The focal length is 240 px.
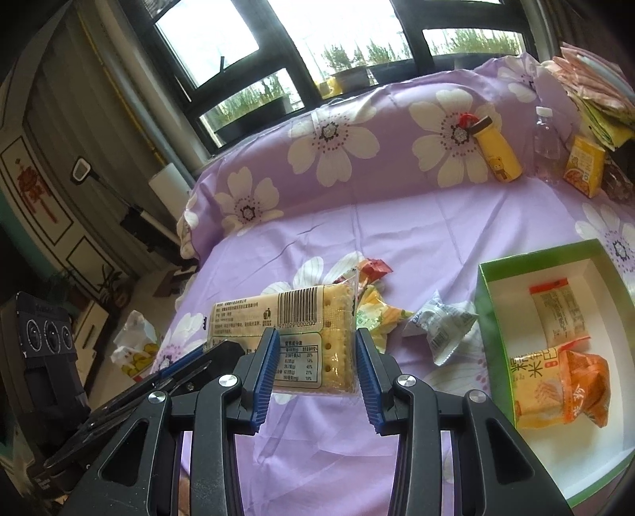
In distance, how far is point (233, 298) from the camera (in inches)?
18.17

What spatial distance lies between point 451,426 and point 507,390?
14.2cm

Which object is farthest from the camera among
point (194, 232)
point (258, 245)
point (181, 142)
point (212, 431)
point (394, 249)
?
point (181, 142)

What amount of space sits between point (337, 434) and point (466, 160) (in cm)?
55.5

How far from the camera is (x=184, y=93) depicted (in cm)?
94.1

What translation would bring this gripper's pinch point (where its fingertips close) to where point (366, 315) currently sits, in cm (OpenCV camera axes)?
(6.1, 1.7, 16.4)

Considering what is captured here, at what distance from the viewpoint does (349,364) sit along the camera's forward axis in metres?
0.108

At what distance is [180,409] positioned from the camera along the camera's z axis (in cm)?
6.4

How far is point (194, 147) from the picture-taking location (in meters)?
1.109

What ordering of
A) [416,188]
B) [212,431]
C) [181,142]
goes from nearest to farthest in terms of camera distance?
1. [212,431]
2. [416,188]
3. [181,142]

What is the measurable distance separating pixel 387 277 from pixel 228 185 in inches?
21.01

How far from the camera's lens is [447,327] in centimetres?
22.6

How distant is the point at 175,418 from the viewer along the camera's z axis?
61mm

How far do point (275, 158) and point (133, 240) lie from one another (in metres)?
1.764

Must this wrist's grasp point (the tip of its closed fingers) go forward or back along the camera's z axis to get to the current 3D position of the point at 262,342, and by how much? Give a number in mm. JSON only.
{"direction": "back", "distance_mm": 25}

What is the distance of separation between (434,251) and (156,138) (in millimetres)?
1334

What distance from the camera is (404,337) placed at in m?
0.279

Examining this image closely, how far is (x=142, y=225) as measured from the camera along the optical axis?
3.609 feet

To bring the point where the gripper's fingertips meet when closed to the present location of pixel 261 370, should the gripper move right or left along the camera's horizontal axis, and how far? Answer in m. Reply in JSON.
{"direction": "left", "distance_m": 0.022}

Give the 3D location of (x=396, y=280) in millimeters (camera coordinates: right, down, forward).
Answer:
(117, 13, 342)

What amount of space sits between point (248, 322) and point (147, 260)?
216.0cm

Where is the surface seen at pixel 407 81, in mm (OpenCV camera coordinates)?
(232, -479, 449)

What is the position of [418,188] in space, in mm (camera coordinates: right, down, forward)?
(217, -176, 468)

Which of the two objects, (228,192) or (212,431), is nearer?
(212,431)

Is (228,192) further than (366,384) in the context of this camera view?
Yes

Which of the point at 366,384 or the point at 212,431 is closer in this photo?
the point at 212,431

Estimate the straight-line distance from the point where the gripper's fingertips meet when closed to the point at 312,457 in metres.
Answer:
0.193
